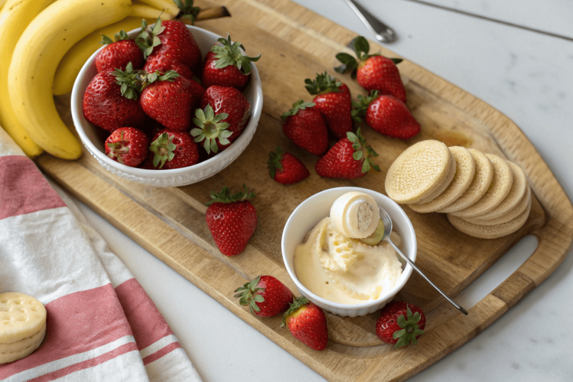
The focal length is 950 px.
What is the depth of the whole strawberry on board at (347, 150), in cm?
72.4
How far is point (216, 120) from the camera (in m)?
0.69
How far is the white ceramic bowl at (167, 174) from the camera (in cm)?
70.3
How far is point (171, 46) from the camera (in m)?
0.71
